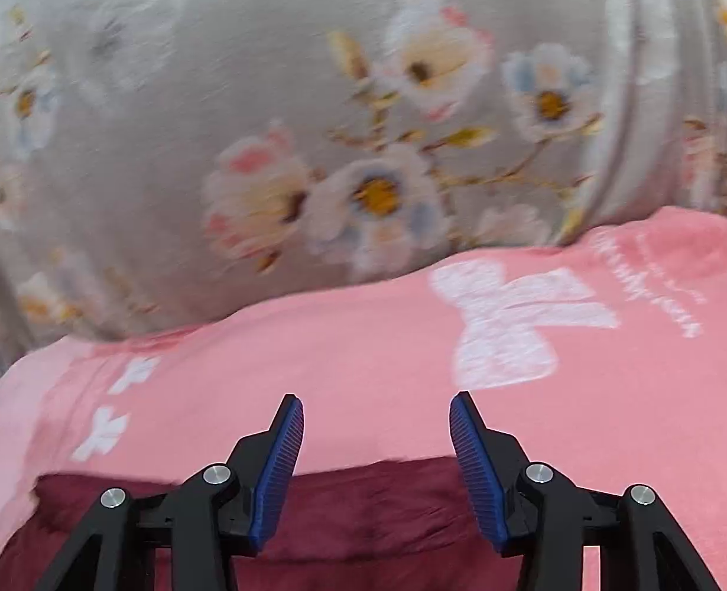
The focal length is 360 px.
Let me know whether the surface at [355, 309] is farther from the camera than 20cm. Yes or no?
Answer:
Yes
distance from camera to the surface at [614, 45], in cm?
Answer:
Roughly 37.2cm
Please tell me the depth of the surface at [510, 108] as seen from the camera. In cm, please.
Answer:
Roughly 45.7cm
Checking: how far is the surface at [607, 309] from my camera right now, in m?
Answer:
Roughly 0.382m
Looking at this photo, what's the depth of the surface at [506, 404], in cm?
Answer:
Roughly 30.9cm
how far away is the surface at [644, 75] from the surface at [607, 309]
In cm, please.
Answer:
Roughly 41.3cm
